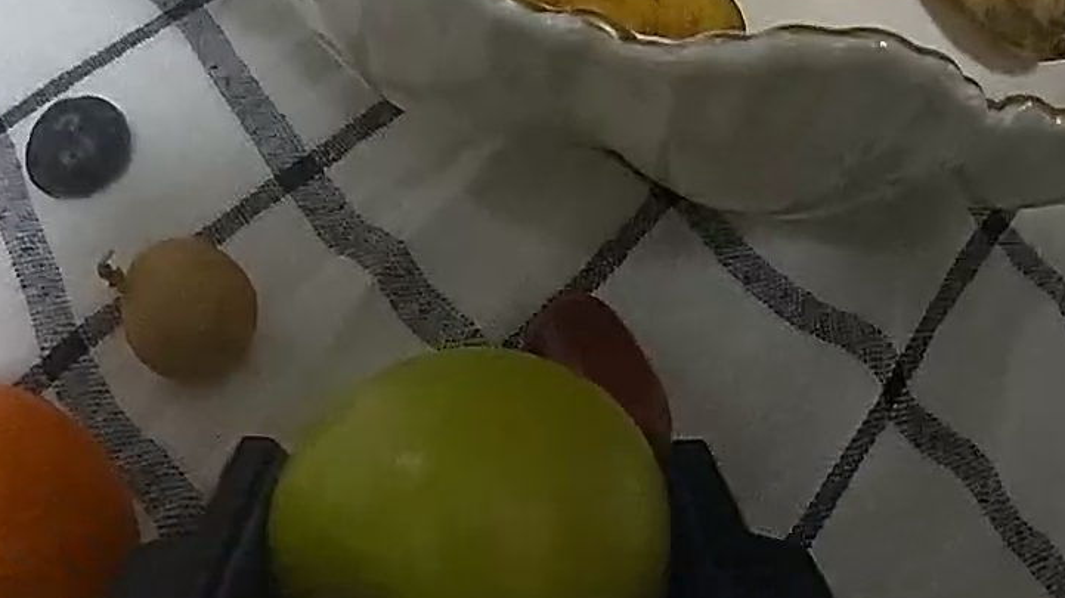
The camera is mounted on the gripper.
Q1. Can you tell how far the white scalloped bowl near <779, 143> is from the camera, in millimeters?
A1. 109 mm

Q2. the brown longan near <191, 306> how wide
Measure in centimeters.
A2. 2.2 cm

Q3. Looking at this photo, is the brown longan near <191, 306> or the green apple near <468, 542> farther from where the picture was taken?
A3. The brown longan

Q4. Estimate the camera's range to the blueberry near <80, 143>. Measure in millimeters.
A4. 162 mm

